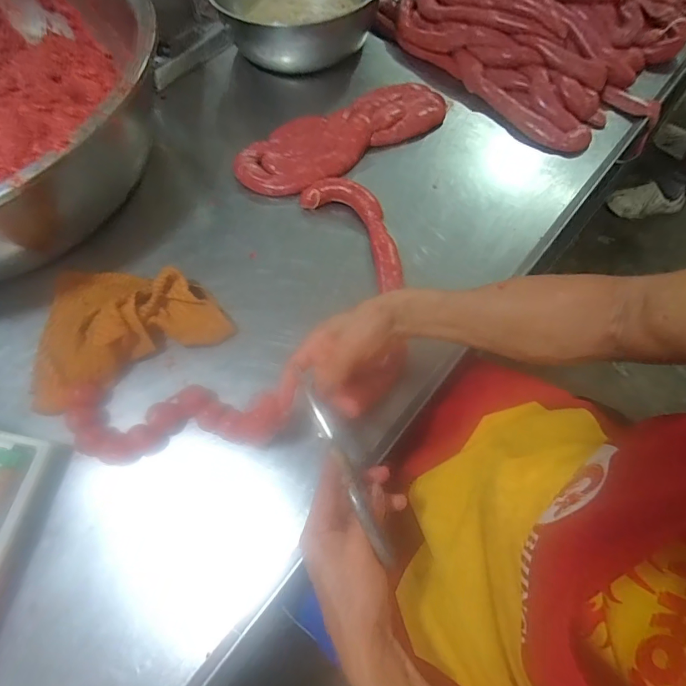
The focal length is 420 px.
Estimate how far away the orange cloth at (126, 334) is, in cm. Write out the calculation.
Edges: (33, 405), (229, 317)
Actual size: about 29.0 cm
Apparent size = sqrt((229 - 33)^2 + (405 - 317)^2) = 215 px
Depth = focal length * actual size / apparent size = 420 * 29.0 / 215 = 56.7 cm
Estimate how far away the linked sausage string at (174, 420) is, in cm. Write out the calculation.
Edges: (66, 423), (289, 417)
Actual size: about 27.1 cm
Apparent size = sqrt((289 - 66)^2 + (423 - 417)^2) = 223 px
Depth = focal length * actual size / apparent size = 420 * 27.1 / 223 = 51.0 cm
